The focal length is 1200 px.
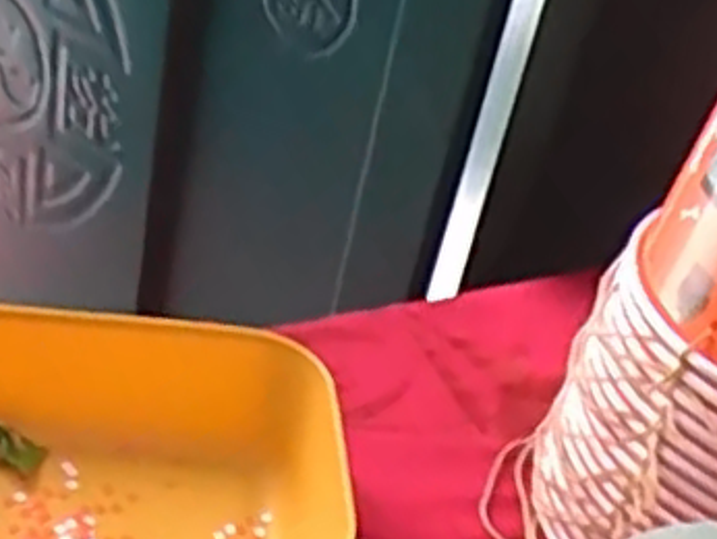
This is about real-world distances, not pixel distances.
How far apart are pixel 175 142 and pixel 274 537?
0.407 m

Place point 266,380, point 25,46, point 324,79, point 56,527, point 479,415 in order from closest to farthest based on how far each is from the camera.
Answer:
1. point 56,527
2. point 266,380
3. point 479,415
4. point 324,79
5. point 25,46

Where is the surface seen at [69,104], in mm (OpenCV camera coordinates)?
(-214, -123, 883)

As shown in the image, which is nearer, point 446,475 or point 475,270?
point 446,475

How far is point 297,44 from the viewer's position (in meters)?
0.757

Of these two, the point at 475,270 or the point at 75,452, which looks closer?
the point at 75,452

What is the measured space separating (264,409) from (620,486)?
14.5cm

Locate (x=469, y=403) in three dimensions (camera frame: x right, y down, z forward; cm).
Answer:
(5.3, 6.5, 58.6)

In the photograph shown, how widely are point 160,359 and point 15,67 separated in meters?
0.491

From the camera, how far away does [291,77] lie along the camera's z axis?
2.501ft

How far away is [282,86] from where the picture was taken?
77.1 cm

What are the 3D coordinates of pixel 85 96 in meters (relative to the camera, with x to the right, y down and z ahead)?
(-0.204, -0.130, 0.894)

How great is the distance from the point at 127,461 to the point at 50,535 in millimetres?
52

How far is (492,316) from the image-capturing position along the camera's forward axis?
0.655 meters

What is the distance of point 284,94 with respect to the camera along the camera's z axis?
774 millimetres

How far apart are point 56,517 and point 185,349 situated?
0.087 meters

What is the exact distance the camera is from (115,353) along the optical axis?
487 millimetres

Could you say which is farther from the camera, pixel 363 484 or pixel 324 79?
pixel 324 79

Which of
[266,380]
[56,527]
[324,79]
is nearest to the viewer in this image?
[56,527]

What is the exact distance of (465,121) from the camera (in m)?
0.665

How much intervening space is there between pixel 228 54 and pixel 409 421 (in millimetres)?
317

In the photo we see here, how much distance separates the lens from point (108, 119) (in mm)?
865

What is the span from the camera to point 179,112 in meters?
0.811
